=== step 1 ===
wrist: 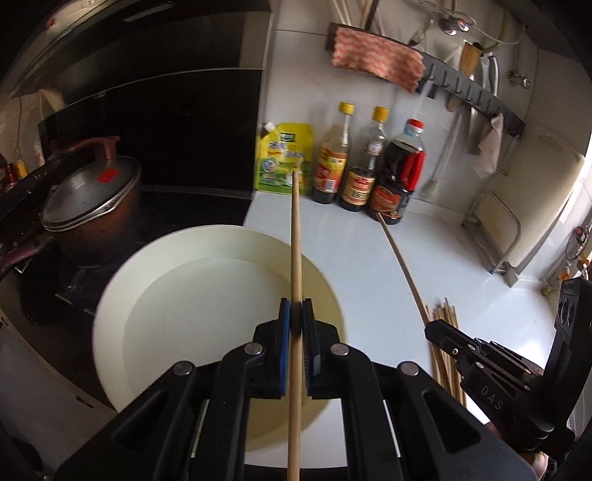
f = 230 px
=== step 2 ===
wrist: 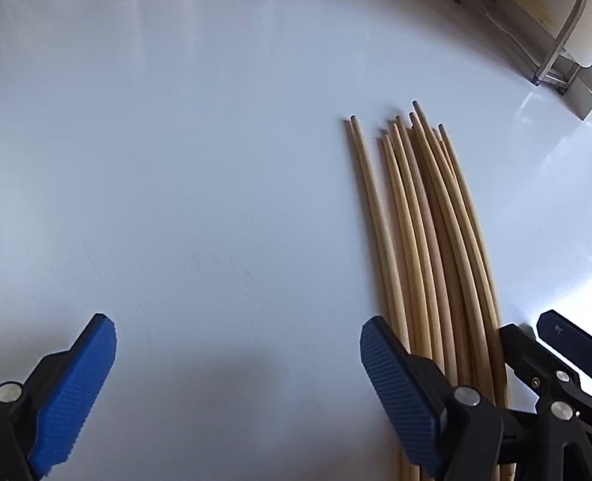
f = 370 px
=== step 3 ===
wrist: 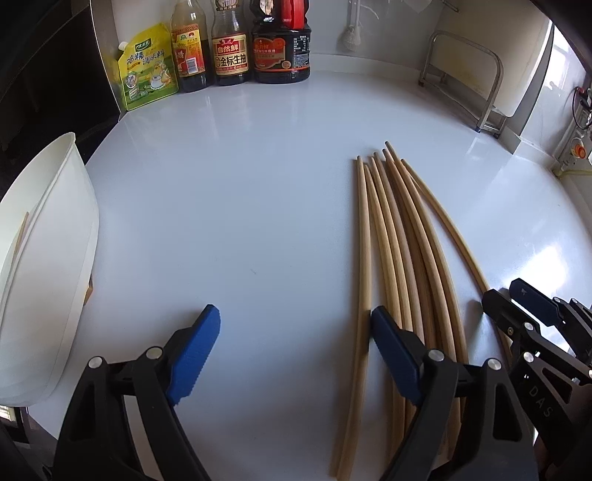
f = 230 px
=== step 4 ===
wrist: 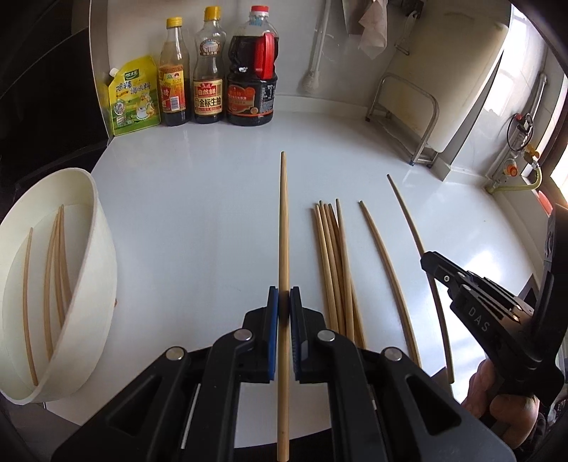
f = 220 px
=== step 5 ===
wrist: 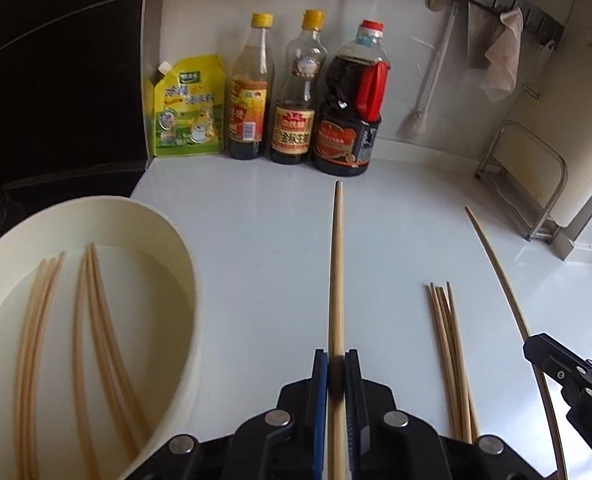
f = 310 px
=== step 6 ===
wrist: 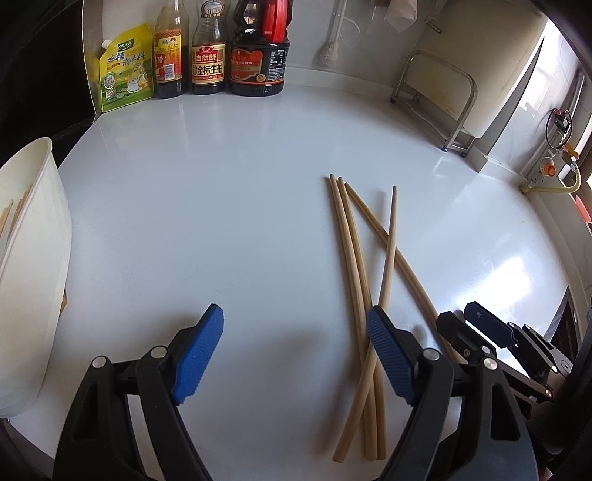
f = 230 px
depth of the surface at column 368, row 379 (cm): 11
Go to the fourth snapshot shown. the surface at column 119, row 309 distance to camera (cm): 17
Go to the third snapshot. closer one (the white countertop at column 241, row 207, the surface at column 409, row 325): surface at column 409, row 325
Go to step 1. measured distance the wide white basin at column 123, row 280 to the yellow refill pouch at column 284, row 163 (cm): 42
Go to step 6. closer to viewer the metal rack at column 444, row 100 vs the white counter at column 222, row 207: white counter
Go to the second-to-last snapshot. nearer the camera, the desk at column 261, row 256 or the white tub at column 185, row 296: white tub
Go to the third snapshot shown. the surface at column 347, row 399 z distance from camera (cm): 10
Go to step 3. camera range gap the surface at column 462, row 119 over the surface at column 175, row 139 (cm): 7
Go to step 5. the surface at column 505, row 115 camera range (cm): 51
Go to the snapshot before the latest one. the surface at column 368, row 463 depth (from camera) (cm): 6
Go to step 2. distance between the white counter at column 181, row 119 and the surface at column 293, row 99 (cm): 8
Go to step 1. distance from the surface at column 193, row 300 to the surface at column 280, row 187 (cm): 35
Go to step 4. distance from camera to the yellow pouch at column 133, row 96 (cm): 32
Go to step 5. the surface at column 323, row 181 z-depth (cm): 48
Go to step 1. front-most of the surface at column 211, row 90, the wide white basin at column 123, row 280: wide white basin at column 123, row 280
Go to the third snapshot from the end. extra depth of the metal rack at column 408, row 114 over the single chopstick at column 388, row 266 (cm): 14
